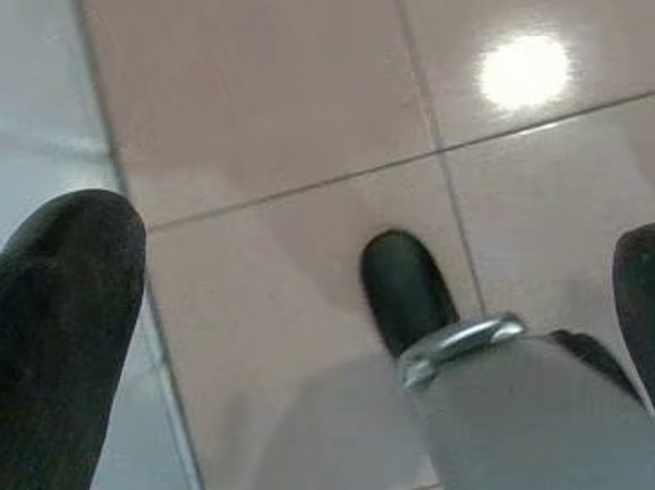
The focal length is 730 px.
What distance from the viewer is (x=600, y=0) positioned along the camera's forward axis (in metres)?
0.61

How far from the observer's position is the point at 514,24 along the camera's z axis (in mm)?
624

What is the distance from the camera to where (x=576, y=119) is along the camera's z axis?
634 mm

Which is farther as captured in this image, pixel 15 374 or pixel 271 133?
pixel 271 133

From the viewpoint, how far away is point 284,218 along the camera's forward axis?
26.01 inches

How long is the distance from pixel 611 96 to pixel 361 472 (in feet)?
1.31

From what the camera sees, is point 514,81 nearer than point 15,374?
No

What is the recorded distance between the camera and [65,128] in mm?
601

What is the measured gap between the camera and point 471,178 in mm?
647

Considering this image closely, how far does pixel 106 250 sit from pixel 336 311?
0.58m

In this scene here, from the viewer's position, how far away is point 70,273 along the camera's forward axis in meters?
0.08

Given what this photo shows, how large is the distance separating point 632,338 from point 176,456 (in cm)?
62.4

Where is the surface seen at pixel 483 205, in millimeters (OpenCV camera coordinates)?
(138, -35, 649)

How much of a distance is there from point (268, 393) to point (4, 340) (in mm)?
621

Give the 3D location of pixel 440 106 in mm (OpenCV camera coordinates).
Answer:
(99, -121, 637)

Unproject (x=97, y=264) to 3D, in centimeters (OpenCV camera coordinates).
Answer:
(-2.6, 0.2, 8.5)

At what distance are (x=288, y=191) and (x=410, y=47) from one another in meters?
0.17

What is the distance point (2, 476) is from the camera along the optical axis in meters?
0.07

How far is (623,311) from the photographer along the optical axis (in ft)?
0.34

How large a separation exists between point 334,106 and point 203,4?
0.496 feet

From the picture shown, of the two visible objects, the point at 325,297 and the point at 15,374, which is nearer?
the point at 15,374
